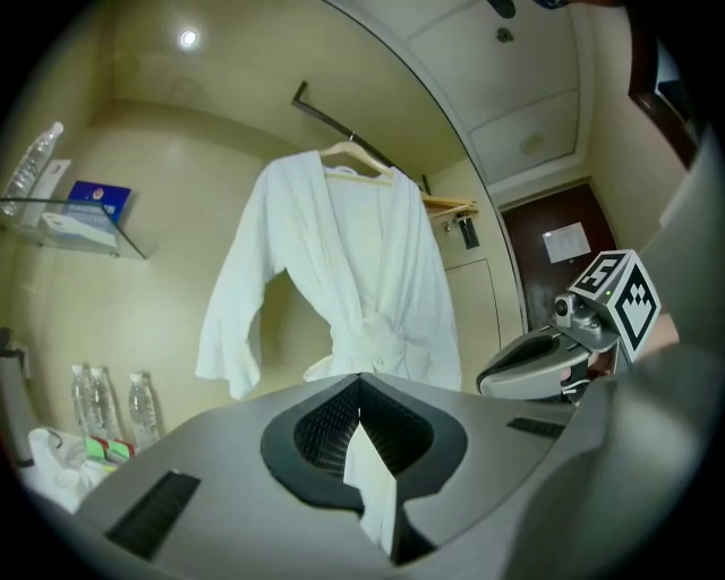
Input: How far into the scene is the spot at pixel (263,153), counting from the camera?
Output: In camera coordinates, the spot at pixel (263,153) has a depth of 52.8 centimetres.
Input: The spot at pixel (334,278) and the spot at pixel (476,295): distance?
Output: Going straight from the spot at pixel (334,278) to the spot at pixel (476,295) covers 68.1 centimetres.
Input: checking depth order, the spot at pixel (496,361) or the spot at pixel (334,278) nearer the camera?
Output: Of the spot at pixel (334,278) and the spot at pixel (496,361), the one nearer the lens is the spot at pixel (496,361).
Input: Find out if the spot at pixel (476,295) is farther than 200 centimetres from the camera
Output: No.
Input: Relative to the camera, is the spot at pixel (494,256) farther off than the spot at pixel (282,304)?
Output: Yes.
